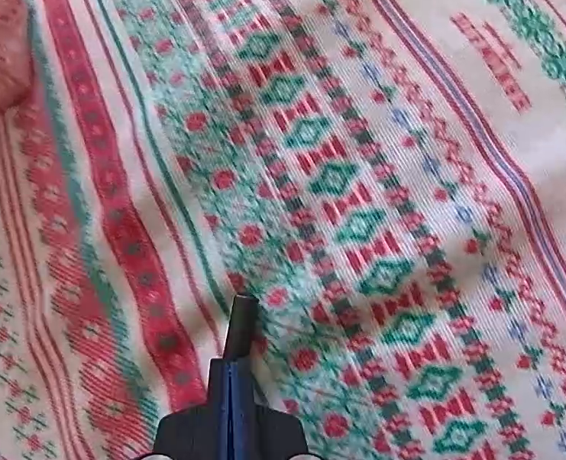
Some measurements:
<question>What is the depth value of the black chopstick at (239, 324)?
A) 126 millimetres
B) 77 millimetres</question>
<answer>A</answer>
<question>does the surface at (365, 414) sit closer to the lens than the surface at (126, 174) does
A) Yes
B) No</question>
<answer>A</answer>
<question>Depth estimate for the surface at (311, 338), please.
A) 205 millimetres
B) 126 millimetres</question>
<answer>B</answer>
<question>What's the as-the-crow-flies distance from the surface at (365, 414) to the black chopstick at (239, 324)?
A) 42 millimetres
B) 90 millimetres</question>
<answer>A</answer>
